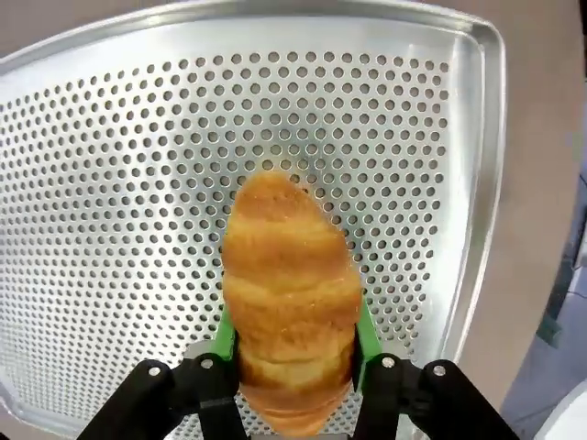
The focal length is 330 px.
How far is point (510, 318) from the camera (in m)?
0.19
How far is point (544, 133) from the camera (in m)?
0.15
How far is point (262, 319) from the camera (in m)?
0.11
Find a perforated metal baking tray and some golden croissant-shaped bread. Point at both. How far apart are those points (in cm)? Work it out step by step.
Perforated metal baking tray: at (139, 118), depth ≈ 14.0 cm
Golden croissant-shaped bread: at (292, 283), depth ≈ 10.8 cm
Gap in the image plane ≈ 10.0 cm
Depth gap = 14.0 − 10.8 = 3.2 cm
Total distance = √(gap in the image plane² + depth gap²) = √(10.0² + 3.2²) = 10.5 cm
